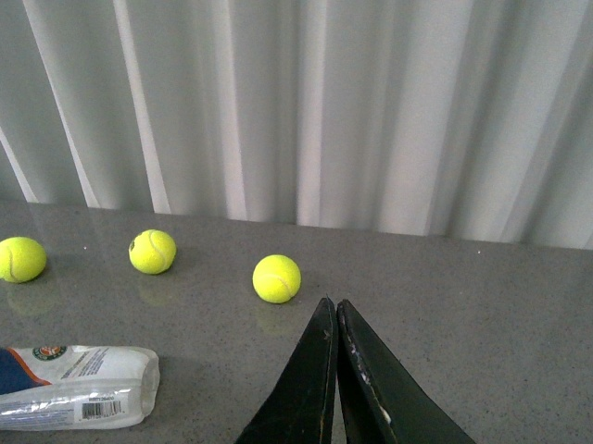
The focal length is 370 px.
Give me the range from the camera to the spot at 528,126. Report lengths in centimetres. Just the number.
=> 57.9
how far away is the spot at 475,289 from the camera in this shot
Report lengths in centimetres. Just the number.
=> 56.9
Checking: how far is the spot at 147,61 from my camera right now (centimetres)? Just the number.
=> 57.4
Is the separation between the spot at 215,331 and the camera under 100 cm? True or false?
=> true
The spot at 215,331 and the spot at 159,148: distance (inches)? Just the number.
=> 14.1
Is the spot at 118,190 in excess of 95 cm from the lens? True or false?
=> false
